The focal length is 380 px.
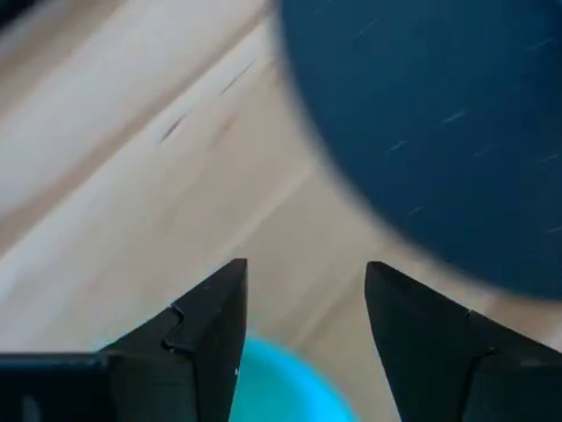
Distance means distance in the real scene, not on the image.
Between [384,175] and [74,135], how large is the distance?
0.591ft

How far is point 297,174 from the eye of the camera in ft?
0.73

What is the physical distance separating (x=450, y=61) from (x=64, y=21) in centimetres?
23.5

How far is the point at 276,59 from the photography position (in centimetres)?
23.0

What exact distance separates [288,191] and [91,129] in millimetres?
117

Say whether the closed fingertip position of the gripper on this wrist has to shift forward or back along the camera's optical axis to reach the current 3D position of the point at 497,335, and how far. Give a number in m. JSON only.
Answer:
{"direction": "back", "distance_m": 0.044}

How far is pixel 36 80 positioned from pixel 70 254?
0.10 metres

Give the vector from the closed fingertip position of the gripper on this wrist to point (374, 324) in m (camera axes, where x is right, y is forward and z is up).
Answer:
(0.015, -0.009, -0.010)

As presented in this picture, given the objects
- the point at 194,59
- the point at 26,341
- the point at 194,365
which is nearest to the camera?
the point at 194,365

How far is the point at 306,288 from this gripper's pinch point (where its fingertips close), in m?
0.11

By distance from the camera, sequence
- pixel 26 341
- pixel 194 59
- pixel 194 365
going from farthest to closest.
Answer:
pixel 194 59 > pixel 26 341 > pixel 194 365

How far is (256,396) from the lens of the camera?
7.80 inches

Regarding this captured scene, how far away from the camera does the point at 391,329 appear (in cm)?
8.9

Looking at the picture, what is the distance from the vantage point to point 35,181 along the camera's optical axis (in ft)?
0.68

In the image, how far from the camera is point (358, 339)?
8.54 inches

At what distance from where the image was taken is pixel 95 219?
8.15 inches

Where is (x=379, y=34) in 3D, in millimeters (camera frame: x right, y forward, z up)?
(62, 238, 111)

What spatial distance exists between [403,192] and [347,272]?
5.9 centimetres

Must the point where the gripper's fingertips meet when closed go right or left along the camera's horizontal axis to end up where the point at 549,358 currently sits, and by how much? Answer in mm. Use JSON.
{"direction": "right", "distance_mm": 33}

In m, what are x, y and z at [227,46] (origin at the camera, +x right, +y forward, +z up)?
(-0.032, 0.228, 0.099)

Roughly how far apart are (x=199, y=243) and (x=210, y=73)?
10.0 centimetres

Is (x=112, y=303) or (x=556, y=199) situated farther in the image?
(x=556, y=199)

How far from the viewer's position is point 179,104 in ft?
0.72

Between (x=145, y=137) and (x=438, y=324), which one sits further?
(x=145, y=137)

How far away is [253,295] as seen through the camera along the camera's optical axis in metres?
0.21

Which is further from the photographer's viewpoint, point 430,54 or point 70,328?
point 430,54

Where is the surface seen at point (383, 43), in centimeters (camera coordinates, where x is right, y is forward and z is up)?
(6.4, 23.7, 10.5)
